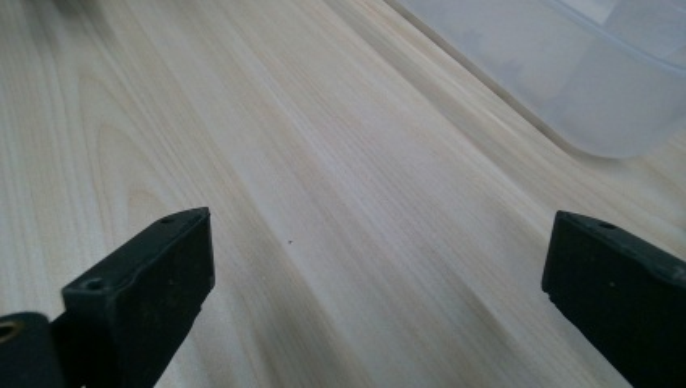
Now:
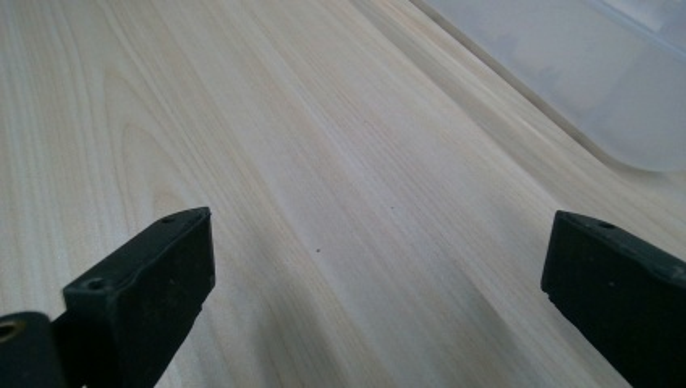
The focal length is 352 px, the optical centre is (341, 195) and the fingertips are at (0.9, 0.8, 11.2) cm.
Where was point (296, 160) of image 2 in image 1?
[269, 155]
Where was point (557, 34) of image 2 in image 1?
[516, 29]
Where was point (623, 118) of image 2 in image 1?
[580, 108]
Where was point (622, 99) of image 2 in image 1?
[577, 89]
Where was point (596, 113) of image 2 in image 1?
[556, 104]
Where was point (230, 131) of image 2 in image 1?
[205, 130]
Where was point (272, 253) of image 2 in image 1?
[247, 247]
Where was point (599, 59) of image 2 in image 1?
[554, 51]
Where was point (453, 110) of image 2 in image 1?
[422, 104]
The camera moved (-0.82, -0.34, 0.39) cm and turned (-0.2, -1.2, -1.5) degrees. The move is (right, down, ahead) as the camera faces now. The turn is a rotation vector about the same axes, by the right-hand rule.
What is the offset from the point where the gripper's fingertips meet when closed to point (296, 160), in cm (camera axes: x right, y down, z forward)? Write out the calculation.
Same point in image 1: (269, 155)
Lens distortion: small
With the camera's turn undone = (269, 155) rotated by (0.2, 1.2, 1.5) degrees = (278, 152)
Parallax in x = 278 - 296 = -18 px
Pixels from centre = 278 - 341 = -63 px
Depth = (focal length * move right - pixels from centre * move ahead) / parallax = (352 * (-0.82) - (-63) * 0.39) / (-18) = (-288.64 - (-24.57)) / (-18) = -264.07 / (-18) = 14.7 cm
Right of the camera = (x - centre x) * depth / focal length = (296 - 341) * 14.7 / 352 = -1.9 cm
Down from the camera = (y - centre y) * depth / focal length = (160 - 195) * 14.7 / 352 = -1.5 cm
From the fingertips = (right, down, depth) - fingertips = (-1.9, -1.5, 14.7) - (0.9, 0.8, 11.2) = (-2.8, -2.3, 3.5) cm
Is that point where the fingertips would close? no
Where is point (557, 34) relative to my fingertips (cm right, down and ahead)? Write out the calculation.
Same point in image 1: (516, 29)
Lens distortion: small
With the camera's turn undone = (516, 29) rotated by (0.2, 1.2, 1.5) degrees = (530, 30)
Parallax in x = 530 - 557 = -27 px
Pixels from centre = 530 - 341 = 189 px
Depth = (focal length * move right - pixels from centre * move ahead) / parallax = (352 * (-0.82) - 189 * 0.39) / (-27) = (-288.64 - 73.71) / (-27) = -362.35 / (-27) = 13.4 cm
Right of the camera = (x - centre x) * depth / focal length = (557 - 341) * 13.4 / 352 = 8.2 cm
Down from the camera = (y - centre y) * depth / focal length = (34 - 195) * 13.4 / 352 = -6.1 cm
From the fingertips = (right, down, depth) - fingertips = (8.2, -6.1, 13.4) - (0.9, 0.8, 11.2) = (7.3, -6.9, 2.2) cm
Is that point where the fingertips would close? no
